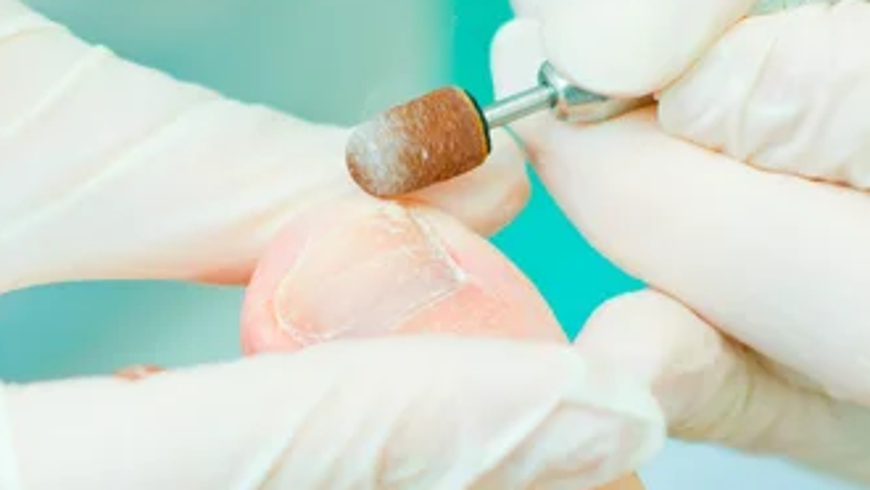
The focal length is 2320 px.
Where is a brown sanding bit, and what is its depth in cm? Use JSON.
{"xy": [457, 133], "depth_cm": 20.3}
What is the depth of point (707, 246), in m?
0.221
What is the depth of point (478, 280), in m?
0.205
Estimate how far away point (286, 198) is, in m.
0.213
